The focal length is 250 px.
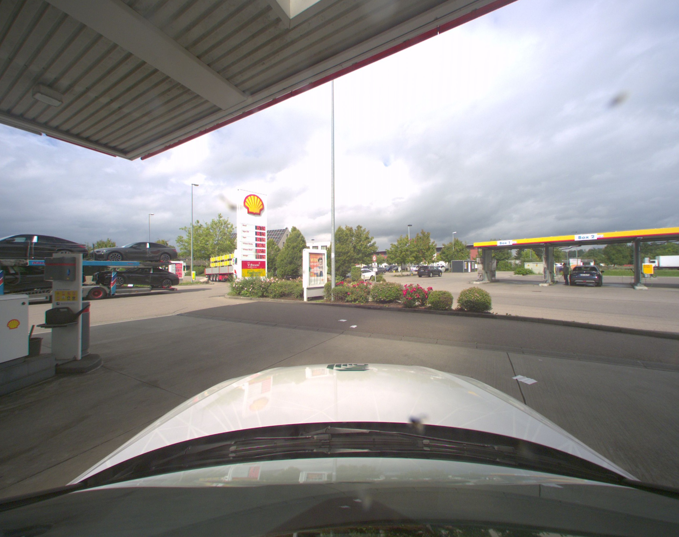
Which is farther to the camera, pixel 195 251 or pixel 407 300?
pixel 195 251

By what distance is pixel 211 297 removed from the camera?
651 inches

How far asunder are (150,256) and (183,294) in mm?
3334

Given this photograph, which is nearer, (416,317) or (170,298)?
(416,317)

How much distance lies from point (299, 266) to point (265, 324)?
2566 centimetres

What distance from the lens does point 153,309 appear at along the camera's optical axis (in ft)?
36.2

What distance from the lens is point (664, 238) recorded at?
17.0m

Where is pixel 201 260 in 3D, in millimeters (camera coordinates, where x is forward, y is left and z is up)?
(78953, 44397, 1992)

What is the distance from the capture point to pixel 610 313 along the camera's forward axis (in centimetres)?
905

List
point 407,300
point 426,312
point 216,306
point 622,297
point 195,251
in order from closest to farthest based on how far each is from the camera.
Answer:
point 426,312 → point 407,300 → point 216,306 → point 622,297 → point 195,251

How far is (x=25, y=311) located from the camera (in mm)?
3416

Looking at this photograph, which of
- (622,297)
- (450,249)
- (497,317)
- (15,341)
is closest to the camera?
(15,341)

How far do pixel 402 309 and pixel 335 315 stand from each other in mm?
2518

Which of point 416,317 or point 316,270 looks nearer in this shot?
point 416,317

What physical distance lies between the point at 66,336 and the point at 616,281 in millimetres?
35123

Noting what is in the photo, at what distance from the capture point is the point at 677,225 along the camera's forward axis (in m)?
15.6

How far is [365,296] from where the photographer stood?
10.7 metres

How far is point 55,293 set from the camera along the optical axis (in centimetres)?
416

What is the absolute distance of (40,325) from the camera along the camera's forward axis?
12.2ft

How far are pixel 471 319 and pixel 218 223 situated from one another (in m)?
65.3

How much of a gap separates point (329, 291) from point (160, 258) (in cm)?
1354

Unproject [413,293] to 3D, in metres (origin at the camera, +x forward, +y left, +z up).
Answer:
(9.24, -2.51, -0.95)

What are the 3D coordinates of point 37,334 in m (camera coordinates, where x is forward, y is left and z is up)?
(3.61, 4.36, -0.95)
